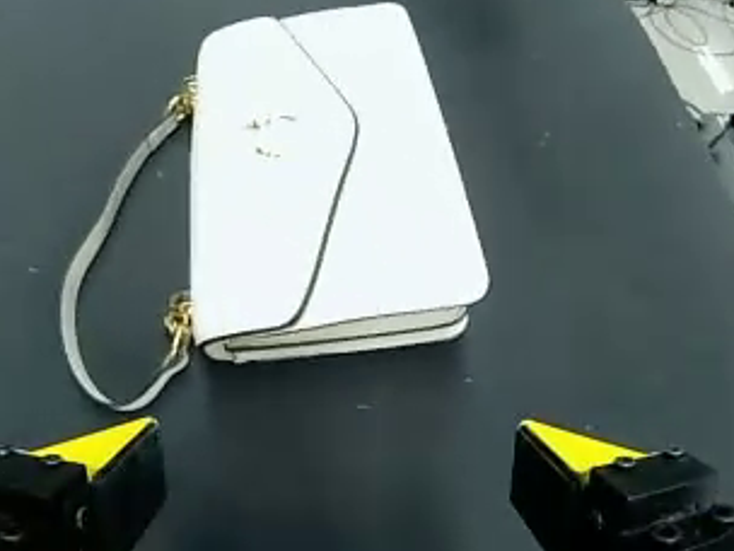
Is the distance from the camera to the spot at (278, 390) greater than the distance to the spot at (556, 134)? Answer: no
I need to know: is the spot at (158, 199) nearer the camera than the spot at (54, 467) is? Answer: no
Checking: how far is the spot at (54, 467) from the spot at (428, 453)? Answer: 20.2cm
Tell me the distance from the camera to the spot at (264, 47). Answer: 27.1cm
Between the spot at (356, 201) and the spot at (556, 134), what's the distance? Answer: 17.6cm
